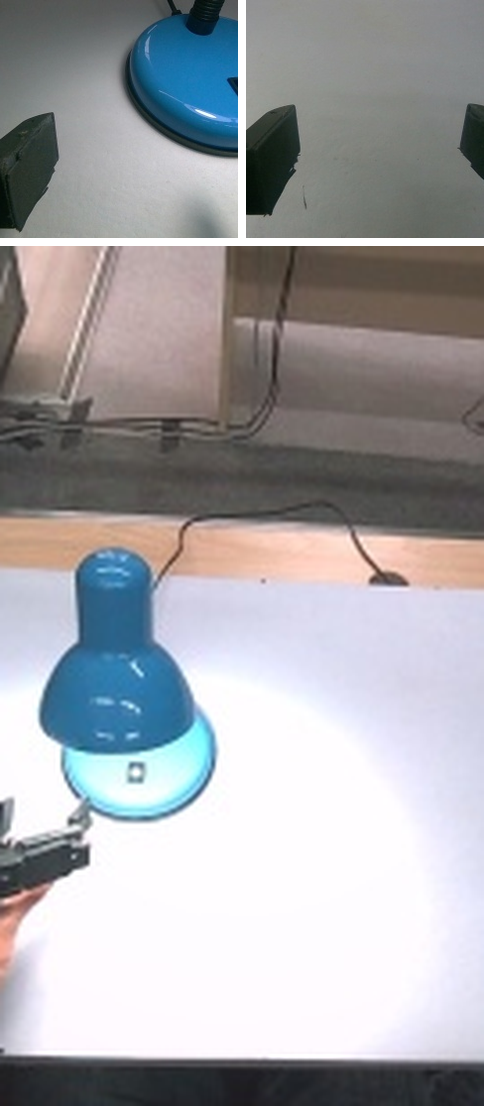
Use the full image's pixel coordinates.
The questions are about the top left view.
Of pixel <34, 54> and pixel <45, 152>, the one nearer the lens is pixel <45, 152>.
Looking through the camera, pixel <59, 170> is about 12.7 cm away.
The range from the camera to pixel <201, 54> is 16.0 cm.
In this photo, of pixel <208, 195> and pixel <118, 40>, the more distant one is pixel <118, 40>.
